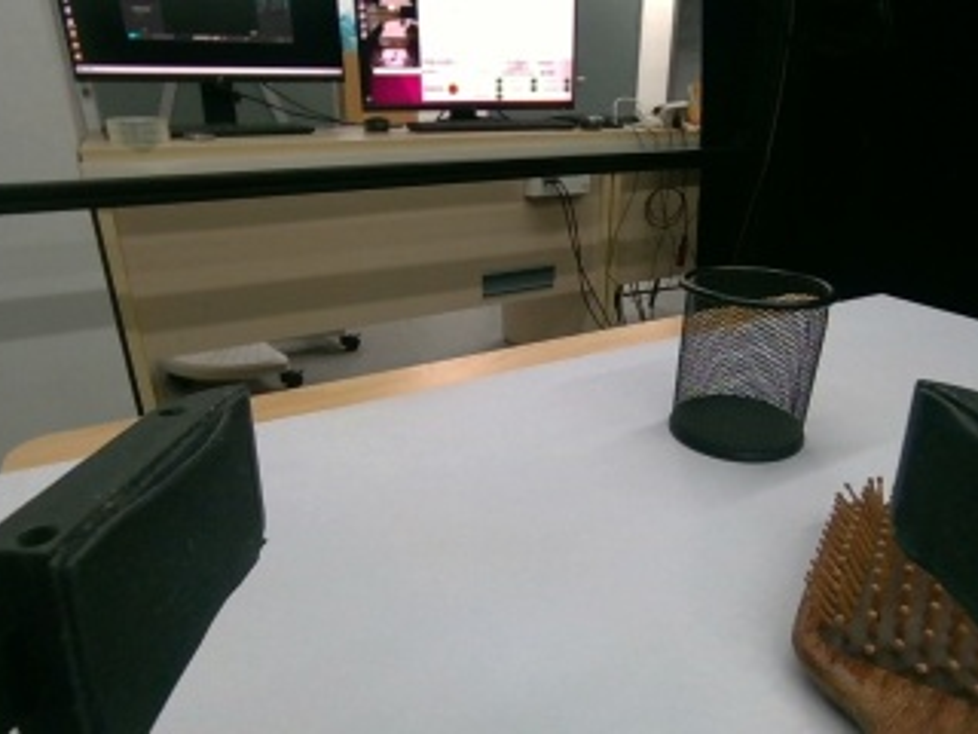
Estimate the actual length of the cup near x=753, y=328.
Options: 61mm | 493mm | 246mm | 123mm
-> 123mm
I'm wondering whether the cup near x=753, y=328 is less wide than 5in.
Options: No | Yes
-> Yes
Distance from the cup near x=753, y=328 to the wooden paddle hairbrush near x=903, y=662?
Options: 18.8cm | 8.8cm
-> 18.8cm
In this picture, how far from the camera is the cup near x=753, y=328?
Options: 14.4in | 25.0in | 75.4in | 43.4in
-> 14.4in
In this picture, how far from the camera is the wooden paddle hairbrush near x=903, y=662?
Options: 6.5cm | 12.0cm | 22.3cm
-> 22.3cm
